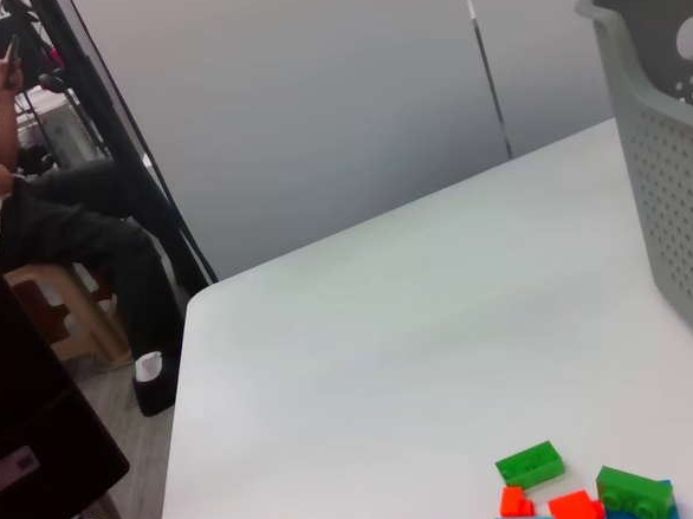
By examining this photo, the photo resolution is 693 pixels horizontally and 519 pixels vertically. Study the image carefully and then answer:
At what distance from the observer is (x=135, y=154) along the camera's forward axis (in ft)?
3.36

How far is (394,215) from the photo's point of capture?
70.8 centimetres

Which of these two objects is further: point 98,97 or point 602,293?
point 98,97

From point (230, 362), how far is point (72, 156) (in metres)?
3.32

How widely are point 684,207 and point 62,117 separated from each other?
355.7 centimetres

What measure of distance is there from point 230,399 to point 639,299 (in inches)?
11.68

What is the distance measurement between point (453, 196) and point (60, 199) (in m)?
1.69

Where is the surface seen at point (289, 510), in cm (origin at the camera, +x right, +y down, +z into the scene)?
(-3.3, 14.5, 41.5)

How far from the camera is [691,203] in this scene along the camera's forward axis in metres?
0.34

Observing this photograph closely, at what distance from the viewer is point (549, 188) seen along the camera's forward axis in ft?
2.08

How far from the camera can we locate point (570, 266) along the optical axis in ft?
1.70

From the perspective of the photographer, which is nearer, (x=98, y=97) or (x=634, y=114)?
(x=634, y=114)

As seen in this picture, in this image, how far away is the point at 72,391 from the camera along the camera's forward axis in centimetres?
63.8

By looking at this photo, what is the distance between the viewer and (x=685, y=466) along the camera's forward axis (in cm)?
34.1

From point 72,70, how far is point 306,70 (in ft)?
1.21

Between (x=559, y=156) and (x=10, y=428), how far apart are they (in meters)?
0.55

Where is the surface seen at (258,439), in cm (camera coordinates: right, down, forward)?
(-5.9, 12.1, 48.3)

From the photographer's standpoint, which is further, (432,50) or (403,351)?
(432,50)

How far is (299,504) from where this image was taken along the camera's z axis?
1.363ft

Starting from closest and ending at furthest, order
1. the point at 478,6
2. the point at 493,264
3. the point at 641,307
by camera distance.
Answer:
the point at 641,307
the point at 493,264
the point at 478,6

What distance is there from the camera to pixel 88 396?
2.13m

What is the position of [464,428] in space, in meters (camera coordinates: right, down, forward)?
(0.069, 0.099, 0.418)

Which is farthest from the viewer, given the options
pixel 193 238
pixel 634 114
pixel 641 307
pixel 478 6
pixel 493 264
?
pixel 193 238
